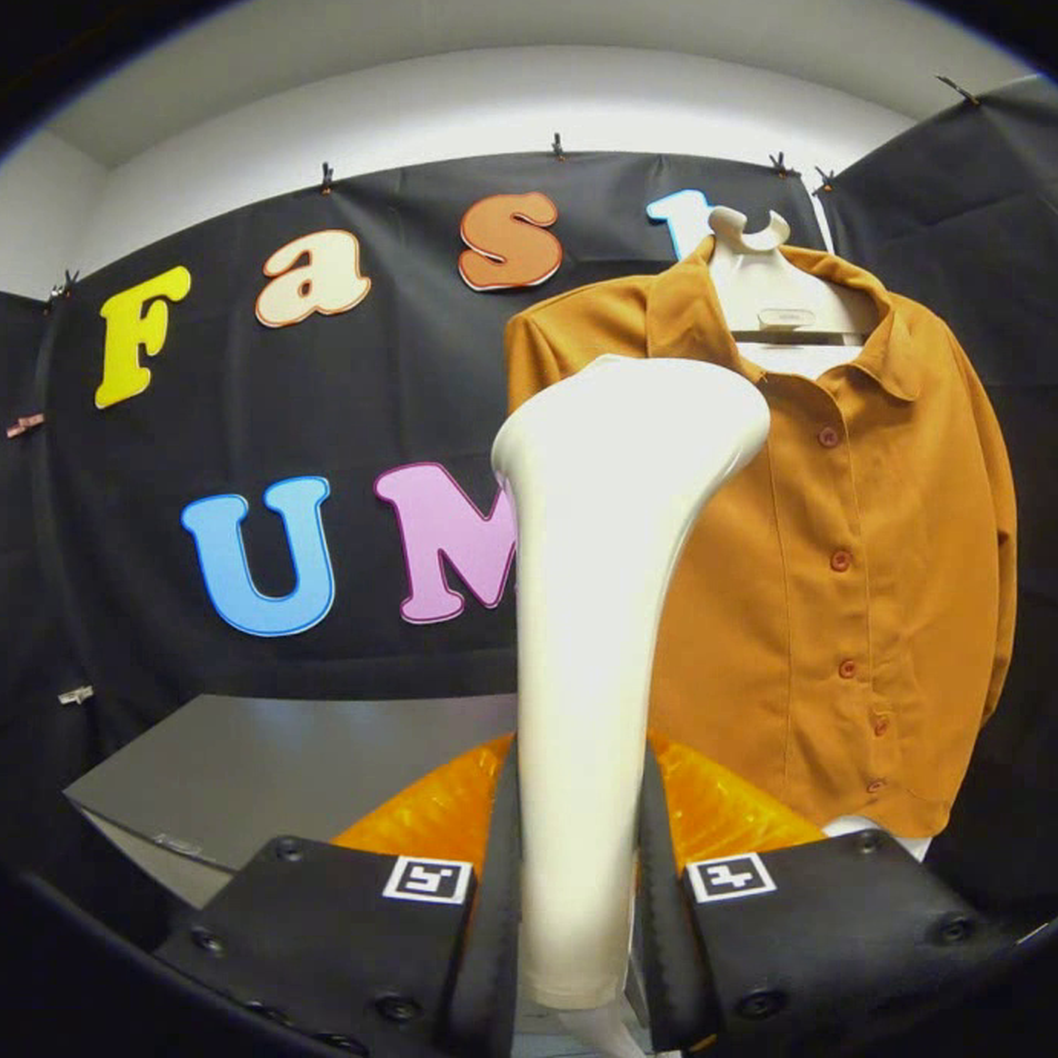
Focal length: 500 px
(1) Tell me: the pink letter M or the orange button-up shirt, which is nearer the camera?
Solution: the orange button-up shirt
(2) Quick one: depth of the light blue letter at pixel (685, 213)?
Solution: about 34.1 inches
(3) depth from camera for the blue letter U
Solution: about 30.3 inches
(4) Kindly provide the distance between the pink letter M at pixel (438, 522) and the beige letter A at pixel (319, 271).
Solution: about 24.9 inches
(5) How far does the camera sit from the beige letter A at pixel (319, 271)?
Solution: about 30.1 inches
